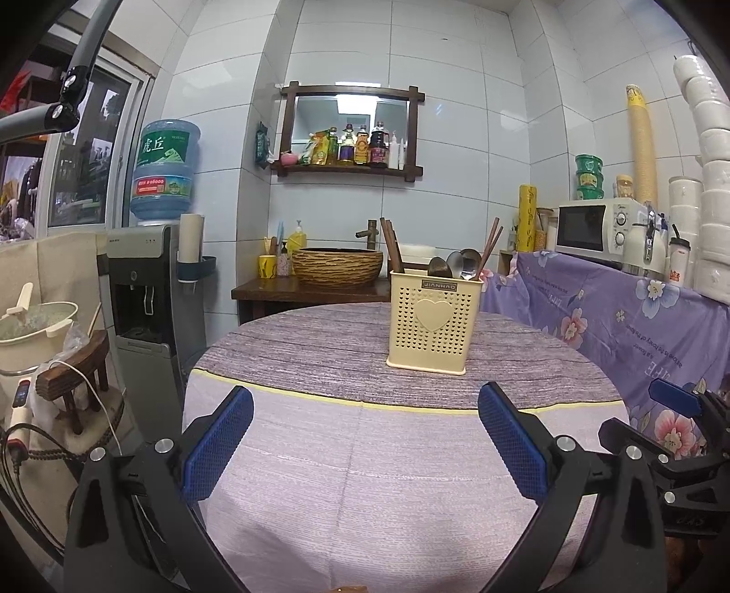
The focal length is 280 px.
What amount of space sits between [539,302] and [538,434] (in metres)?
1.208

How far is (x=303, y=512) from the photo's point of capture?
176mm

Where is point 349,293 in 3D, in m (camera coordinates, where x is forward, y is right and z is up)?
(1.008, -0.060, 0.046)

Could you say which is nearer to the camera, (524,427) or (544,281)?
(524,427)

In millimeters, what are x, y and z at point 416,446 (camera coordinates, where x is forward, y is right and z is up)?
(267, 53, -148)

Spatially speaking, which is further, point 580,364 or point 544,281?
point 544,281

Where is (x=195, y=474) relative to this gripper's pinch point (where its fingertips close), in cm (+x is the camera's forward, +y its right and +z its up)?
(-7.3, -4.8, -1.3)

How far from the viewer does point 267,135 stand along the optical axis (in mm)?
1130

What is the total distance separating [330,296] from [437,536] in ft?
2.914

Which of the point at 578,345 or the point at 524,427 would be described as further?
the point at 578,345

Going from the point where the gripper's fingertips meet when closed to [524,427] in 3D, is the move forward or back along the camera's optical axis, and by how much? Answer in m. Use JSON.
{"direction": "back", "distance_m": 0.057}

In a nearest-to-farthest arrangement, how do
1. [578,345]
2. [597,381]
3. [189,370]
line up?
[597,381] < [578,345] < [189,370]

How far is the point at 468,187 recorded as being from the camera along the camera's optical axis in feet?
4.488

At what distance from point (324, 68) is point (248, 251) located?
115.5cm

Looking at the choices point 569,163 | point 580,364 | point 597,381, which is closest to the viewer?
point 597,381

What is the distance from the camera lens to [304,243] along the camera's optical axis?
1362 millimetres

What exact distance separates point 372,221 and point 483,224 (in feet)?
2.093

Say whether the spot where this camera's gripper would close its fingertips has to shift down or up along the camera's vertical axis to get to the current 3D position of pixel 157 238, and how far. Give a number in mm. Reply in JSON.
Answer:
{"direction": "up", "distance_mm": 256}

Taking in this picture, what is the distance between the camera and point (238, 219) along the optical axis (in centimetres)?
99.7

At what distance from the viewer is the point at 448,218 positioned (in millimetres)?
1410

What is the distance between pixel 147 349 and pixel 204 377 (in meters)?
0.701

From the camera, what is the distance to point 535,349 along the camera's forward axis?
0.529m

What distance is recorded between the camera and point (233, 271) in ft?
3.378

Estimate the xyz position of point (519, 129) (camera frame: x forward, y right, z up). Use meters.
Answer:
(1.274, 0.942, 1.084)

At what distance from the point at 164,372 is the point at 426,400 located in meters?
0.944

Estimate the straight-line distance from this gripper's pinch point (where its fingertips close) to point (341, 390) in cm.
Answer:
25.8

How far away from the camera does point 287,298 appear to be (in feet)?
3.274
